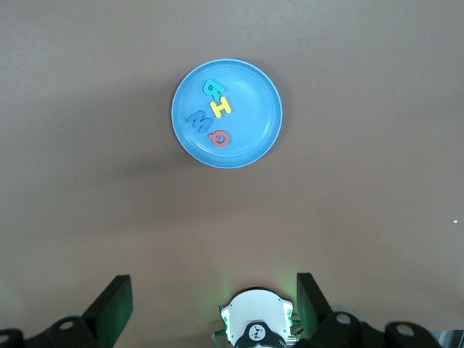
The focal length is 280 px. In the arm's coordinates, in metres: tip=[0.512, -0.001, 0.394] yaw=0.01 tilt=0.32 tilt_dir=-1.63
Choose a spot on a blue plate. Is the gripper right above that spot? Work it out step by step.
Blue plate: pixel (226, 112)
Where the gripper would land: (229, 117)
Offset right in the picture ≈ -0.006 m
Offset up in the picture ≈ 0.010 m
Picture right, in the arm's axes = (cos(yaw), sin(yaw)) = (cos(0.01), sin(0.01)) = (1.000, 0.010)
Picture up, in the arm's axes = (-sin(yaw), cos(yaw)) = (-0.010, 1.000)
Move = offset right * picture right + offset up * picture up = -0.006 * (1.000, 0.010) + 0.010 * (-0.010, 1.000) = (-0.006, 0.010) m
New position = tip + move = (0.512, -0.001) + (-0.006, 0.010) = (0.506, 0.009) m
Distance to move = sqrt((-0.006)^2 + 0.010^2) = 0.012 m
Lined up (within 0.02 m)? 0.012 < 0.02, so yes
